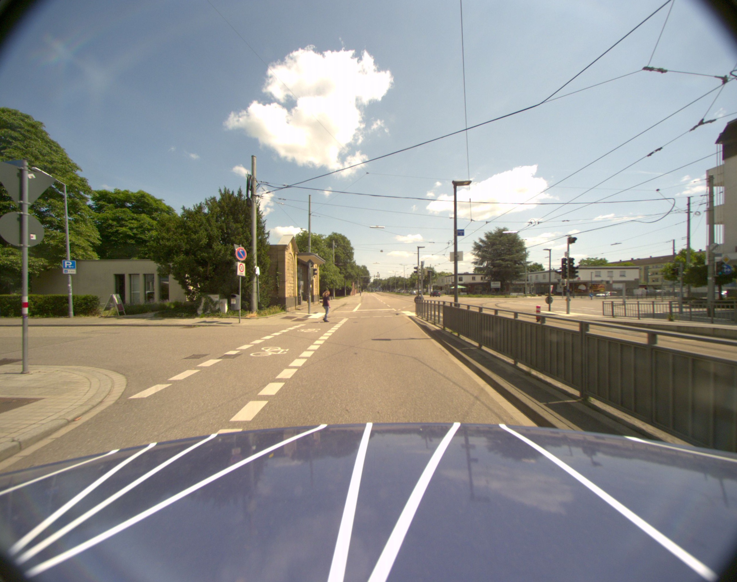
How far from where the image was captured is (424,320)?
388 inches

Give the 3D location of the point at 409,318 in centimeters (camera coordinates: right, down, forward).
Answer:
(164, 105, 1075)

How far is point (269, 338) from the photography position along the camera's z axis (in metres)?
8.64

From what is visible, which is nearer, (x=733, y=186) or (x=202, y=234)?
(x=202, y=234)

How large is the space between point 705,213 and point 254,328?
102 feet

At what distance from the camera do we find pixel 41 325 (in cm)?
1127

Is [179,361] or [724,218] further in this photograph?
[724,218]

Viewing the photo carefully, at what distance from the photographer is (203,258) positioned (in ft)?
41.2

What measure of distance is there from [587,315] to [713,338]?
5404mm

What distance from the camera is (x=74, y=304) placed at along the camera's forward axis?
13201 millimetres

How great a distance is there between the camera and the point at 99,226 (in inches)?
977

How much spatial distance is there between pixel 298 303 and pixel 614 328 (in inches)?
704

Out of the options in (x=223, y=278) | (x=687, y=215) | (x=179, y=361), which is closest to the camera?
(x=179, y=361)

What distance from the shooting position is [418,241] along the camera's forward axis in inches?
730

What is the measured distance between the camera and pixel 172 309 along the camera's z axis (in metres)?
16.7

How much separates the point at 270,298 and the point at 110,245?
26.1 metres

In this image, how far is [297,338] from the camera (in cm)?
866

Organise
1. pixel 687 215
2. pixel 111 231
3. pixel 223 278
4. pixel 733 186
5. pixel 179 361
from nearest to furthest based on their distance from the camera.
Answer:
pixel 179 361, pixel 223 278, pixel 733 186, pixel 111 231, pixel 687 215

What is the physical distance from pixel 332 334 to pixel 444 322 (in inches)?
156

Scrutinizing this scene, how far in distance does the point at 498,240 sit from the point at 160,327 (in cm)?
7158

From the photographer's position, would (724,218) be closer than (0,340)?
No

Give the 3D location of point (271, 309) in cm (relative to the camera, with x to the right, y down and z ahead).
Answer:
(-626, 101, 1647)

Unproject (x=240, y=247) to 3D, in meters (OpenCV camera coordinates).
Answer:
(-6.82, -2.46, 13.61)
